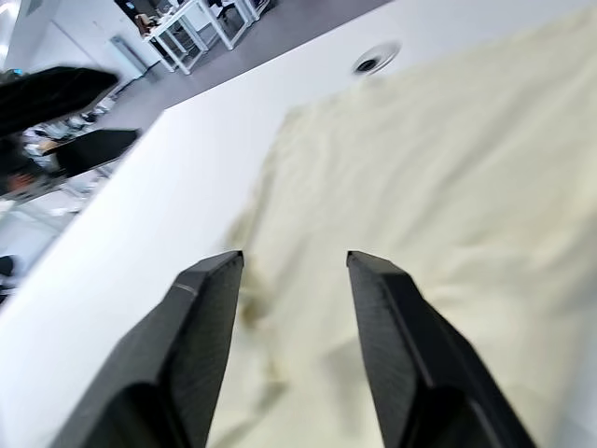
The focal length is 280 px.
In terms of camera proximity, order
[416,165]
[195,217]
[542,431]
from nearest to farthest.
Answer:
[542,431] → [416,165] → [195,217]

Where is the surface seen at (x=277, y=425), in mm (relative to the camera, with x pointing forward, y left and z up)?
(183, 13, -120)

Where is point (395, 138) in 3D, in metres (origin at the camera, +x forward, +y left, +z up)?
(0.269, -0.093, 0.096)

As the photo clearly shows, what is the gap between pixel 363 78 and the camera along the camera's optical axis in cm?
35.0

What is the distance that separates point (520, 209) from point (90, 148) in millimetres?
307

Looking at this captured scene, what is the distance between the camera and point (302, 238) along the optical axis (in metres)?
0.264

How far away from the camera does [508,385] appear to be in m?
0.137

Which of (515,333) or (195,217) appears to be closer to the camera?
(515,333)

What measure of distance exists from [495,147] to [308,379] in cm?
21.3

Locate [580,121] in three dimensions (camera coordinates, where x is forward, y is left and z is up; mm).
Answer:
(185, -188, 79)

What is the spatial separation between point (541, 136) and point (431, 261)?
117mm

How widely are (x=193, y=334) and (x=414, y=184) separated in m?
0.215

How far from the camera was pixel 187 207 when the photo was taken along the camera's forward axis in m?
0.417

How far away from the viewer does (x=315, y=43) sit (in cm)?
48.1

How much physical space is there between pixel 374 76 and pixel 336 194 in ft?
0.574

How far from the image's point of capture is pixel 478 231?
0.184m

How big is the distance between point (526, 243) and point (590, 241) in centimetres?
2.9

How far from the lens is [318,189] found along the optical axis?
0.290 meters

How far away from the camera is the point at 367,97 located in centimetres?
32.4

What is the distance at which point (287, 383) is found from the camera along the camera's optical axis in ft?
0.641

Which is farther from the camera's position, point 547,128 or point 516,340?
point 547,128

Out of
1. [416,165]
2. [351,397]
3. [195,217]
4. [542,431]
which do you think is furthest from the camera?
[195,217]

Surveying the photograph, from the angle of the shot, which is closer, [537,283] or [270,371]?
[537,283]
